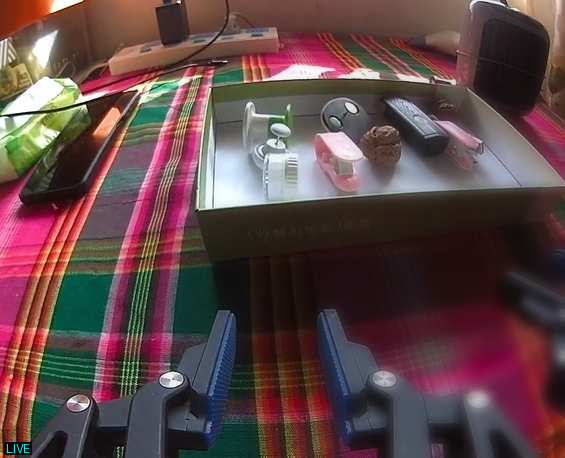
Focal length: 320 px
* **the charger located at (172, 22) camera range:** 0.365 meters.
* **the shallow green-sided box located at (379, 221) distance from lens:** 0.152 meters.
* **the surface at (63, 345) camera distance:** 0.126 meters.
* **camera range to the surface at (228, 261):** 0.161 meters.
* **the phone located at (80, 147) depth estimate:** 0.230 meters.
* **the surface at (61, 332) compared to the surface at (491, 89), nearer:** The surface at (61, 332).
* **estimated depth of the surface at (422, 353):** 0.125 meters.
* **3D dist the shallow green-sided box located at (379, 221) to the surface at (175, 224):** 0.114 meters.
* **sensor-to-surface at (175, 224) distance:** 0.179 meters.
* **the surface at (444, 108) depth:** 0.240 meters.
